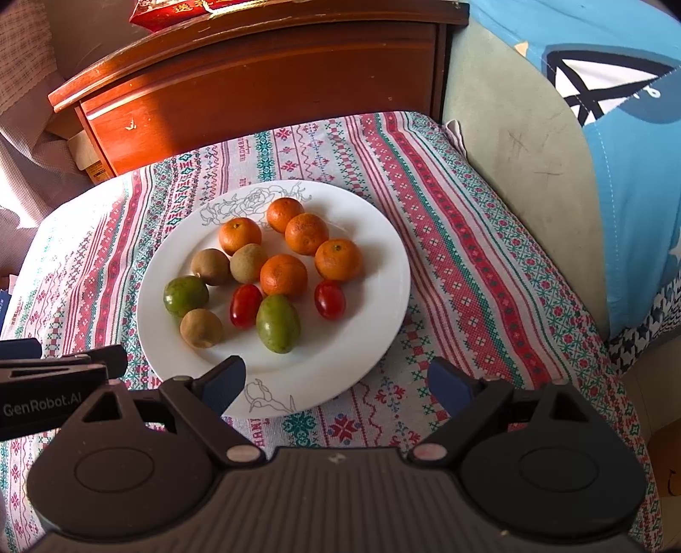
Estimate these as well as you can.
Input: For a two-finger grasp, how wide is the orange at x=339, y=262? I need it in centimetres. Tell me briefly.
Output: Just about 3.2 centimeters.
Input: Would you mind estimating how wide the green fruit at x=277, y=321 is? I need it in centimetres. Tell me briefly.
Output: 2.6 centimeters or so.
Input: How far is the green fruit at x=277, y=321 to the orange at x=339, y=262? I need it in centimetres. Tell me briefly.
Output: Close to 5.7 centimeters.
